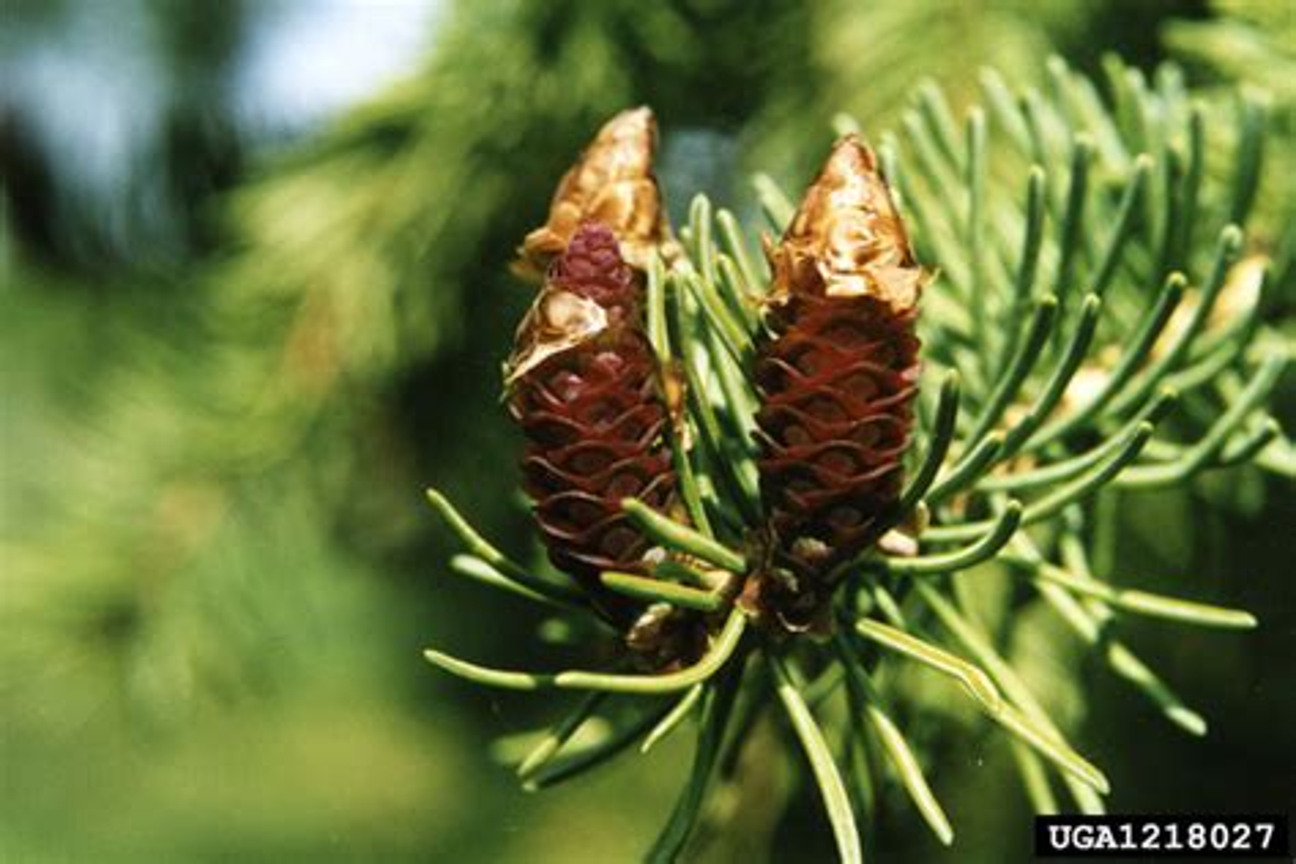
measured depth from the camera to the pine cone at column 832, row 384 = 107 mm
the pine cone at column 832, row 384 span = 22 mm
